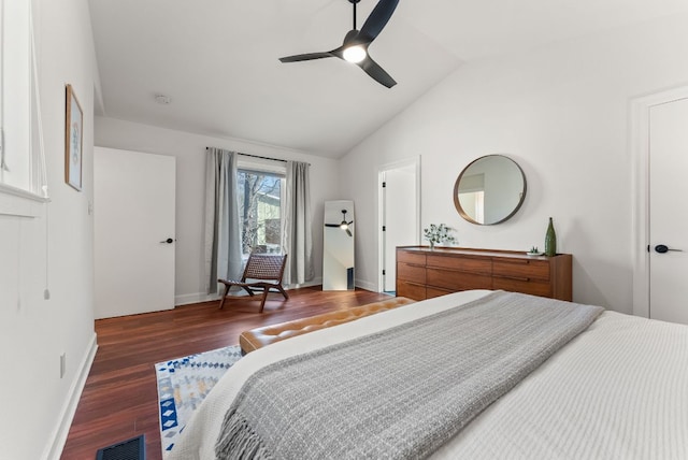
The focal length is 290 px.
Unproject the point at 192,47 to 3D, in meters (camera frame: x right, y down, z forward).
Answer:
(-1.41, -1.70, 2.69)

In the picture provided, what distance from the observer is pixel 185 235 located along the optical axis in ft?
12.8

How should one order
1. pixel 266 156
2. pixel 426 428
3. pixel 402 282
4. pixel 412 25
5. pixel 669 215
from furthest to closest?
pixel 266 156, pixel 402 282, pixel 412 25, pixel 669 215, pixel 426 428

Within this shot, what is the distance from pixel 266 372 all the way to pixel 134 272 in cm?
339

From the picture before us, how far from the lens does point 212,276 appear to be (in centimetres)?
403

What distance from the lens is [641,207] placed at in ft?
7.66

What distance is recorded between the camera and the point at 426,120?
3871mm

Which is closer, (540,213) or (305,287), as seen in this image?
(540,213)

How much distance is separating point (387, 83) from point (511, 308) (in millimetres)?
2047

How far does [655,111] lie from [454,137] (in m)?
1.71

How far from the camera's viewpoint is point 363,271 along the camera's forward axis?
4.89 m

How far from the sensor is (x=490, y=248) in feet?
10.6

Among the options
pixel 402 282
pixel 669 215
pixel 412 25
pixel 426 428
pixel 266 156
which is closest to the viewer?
pixel 426 428

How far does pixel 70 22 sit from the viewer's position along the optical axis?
1.66 metres

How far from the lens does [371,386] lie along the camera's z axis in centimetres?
77

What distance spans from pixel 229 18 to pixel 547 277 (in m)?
3.49

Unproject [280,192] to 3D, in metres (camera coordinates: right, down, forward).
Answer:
(-1.08, -0.63, 4.88)

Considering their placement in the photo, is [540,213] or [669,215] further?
[540,213]

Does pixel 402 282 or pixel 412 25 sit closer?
pixel 412 25

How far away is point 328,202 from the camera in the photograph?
503cm

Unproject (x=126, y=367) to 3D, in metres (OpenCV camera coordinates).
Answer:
(-1.62, 1.02, 2.14)

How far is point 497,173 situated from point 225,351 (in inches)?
127

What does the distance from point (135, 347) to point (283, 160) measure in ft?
10.5
